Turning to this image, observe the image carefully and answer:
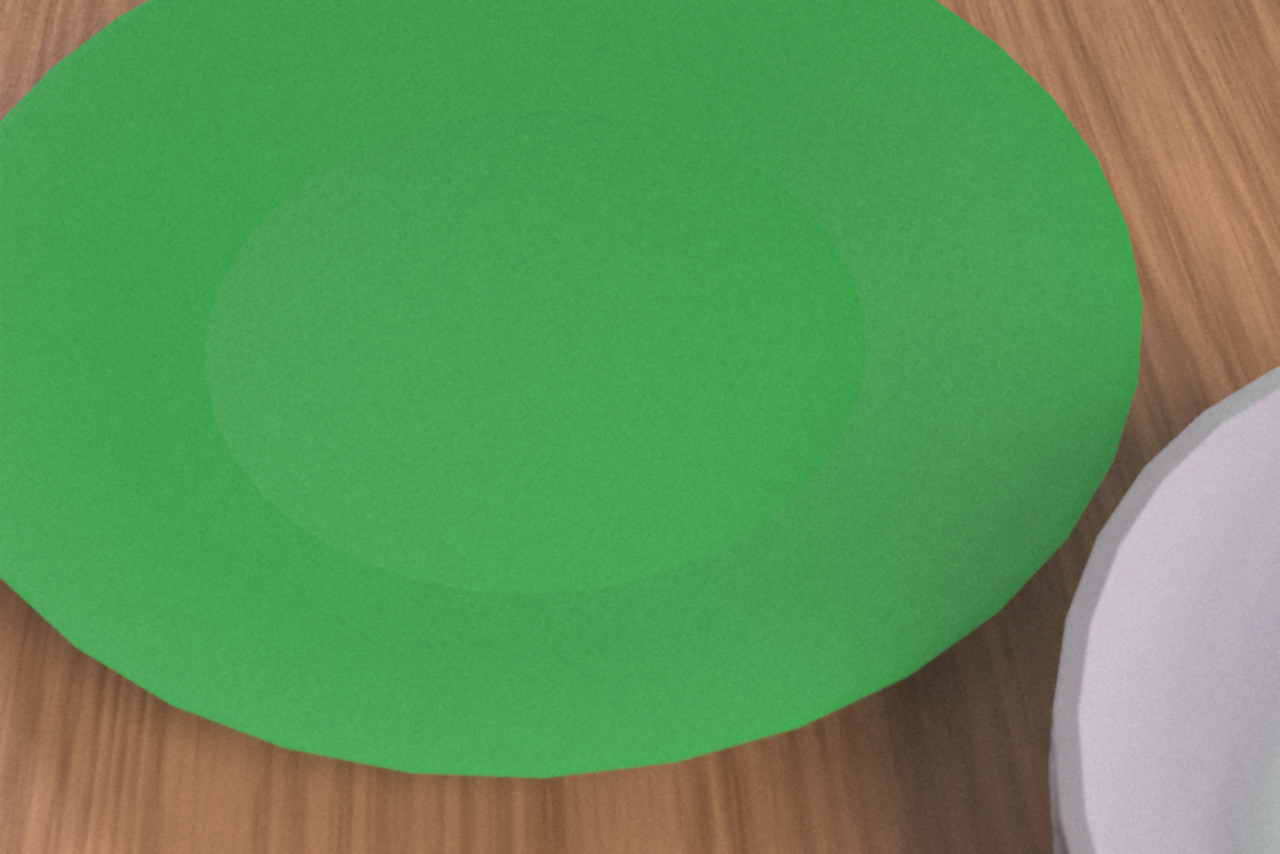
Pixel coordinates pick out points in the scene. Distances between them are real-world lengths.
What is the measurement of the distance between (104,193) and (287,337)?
4.6 centimetres

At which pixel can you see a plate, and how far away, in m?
(545, 364), 0.335 m

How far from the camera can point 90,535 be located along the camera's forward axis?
0.293 meters

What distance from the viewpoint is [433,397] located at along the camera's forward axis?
0.330m

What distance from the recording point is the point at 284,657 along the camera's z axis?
0.280 meters

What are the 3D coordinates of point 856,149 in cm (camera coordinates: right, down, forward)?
(4.3, -5.5, 36.6)

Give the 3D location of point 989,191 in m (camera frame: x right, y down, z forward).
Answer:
(0.066, -0.044, 0.348)

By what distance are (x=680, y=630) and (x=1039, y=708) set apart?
0.059 metres

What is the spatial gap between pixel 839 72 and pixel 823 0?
0.057 ft

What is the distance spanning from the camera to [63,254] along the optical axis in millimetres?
337

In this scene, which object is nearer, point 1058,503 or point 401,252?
point 1058,503

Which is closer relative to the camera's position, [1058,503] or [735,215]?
[1058,503]

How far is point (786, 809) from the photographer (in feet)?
0.926

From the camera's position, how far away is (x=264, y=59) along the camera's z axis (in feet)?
1.227

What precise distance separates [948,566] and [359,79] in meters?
0.167

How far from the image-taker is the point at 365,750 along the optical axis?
0.261 meters

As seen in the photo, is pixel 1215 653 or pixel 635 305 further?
pixel 635 305

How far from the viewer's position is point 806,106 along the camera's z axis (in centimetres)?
37.3
